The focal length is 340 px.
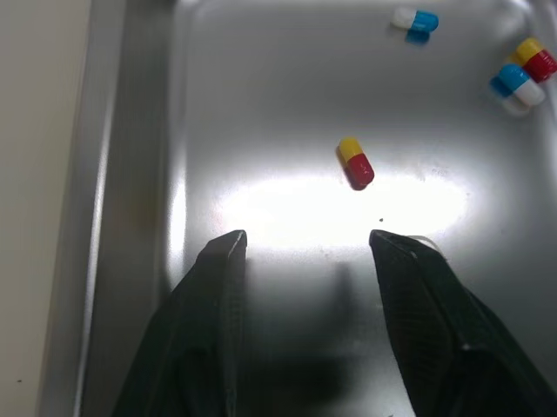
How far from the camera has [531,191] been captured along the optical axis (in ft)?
0.42

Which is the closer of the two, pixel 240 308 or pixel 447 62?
pixel 240 308

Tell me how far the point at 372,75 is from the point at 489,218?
7.2 centimetres

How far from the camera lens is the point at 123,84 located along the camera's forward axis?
0.11 metres

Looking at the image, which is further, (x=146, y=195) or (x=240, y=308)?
(x=146, y=195)

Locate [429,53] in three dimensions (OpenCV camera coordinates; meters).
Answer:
(0.064, -0.067, 0.146)

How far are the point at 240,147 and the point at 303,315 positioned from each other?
0.07 meters

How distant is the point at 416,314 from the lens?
2.73 inches

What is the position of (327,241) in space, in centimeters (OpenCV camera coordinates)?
(1.7, 1.2, 12.0)

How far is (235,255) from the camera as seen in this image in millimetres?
80

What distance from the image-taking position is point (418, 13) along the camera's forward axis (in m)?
0.14

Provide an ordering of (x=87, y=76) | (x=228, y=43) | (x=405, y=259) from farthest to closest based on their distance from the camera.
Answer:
(x=228, y=43)
(x=87, y=76)
(x=405, y=259)

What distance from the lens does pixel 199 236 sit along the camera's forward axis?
119mm

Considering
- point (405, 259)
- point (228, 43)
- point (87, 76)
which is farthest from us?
point (228, 43)

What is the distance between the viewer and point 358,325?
0.11 metres

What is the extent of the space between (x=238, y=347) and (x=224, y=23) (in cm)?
13.2

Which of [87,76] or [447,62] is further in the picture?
[447,62]

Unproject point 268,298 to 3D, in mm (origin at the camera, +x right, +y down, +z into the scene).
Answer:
(-4, 30, 113)

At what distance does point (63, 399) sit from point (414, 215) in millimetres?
117

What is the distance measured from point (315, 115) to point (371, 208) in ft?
0.14

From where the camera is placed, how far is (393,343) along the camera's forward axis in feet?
0.27

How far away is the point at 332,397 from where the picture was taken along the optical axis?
0.10 m

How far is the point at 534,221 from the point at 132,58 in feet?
0.51
